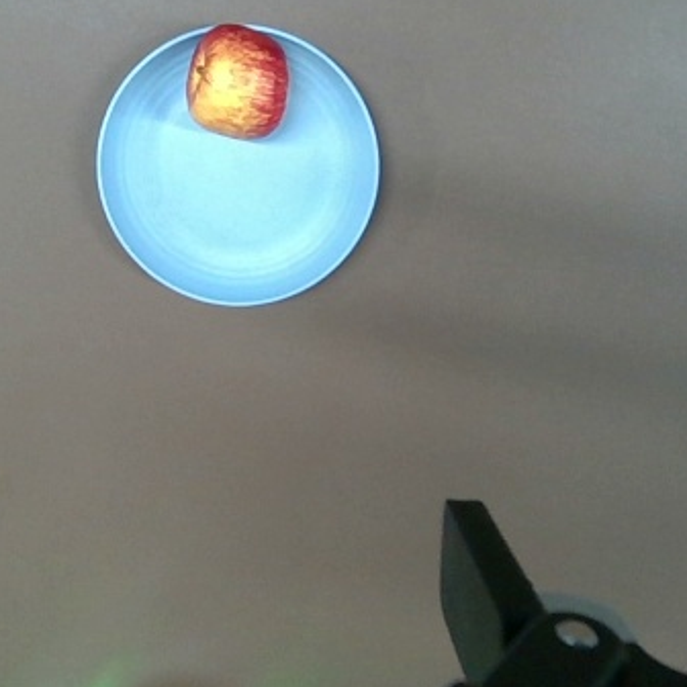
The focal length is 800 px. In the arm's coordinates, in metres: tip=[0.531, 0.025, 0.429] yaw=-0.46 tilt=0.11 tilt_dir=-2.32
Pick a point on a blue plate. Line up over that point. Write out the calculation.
Blue plate: at (238, 221)
Spot straight below the gripper: (264, 216)
Error right in the image ≈ -0.020 m
Error up in the image ≈ -0.004 m
Image right, in the arm's axes = (cos(yaw), sin(yaw)) = (cos(-0.46), sin(-0.46)) = (0.896, -0.444)
Image up, in the arm's axes = (-sin(yaw), cos(yaw)) = (0.444, 0.896)
Move = error right · image right + error up · image up = -0.020 · (0.896, -0.444) + (-0.004) · (0.444, 0.896) = (-0.020, 0.005) m
Target = tip + move = (0.531, 0.025) + (-0.020, 0.005) = (0.511, 0.030) m
Distance to move = √((-0.020)² + 0.005²) = 0.021 m
Lined up to begin with (within 0.02 m)? 0.021 ≥ 0.02, so no
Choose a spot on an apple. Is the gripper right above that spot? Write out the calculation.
Apple: at (238, 84)
Spot straight below the gripper: (264, 216)
Error right in the image ≈ -0.014 m
Error up in the image ≈ 0.096 m
Image right, in the arm's axes = (cos(yaw), sin(yaw)) = (cos(-0.46), sin(-0.46)) = (0.896, -0.444)
Image up, in the arm's axes = (-sin(yaw), cos(yaw)) = (0.444, 0.896)
Move = error right · image right + error up · image up = -0.014 · (0.896, -0.444) + 0.096 · (0.444, 0.896) = (0.030, 0.092) m
Target = tip + move = (0.531, 0.025) + (0.030, 0.092) = (0.561, 0.117) m
Distance to move = √(0.030² + 0.092²) = 0.097 m
Lined up (within 0.02 m)? 0.097 ≥ 0.02, so no
